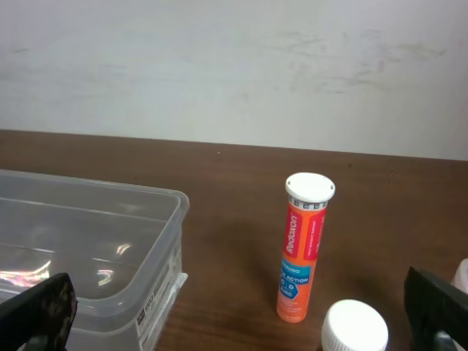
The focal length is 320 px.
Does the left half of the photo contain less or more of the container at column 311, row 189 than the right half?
less
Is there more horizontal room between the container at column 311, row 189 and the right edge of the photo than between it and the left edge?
no
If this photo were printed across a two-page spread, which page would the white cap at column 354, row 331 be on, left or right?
right
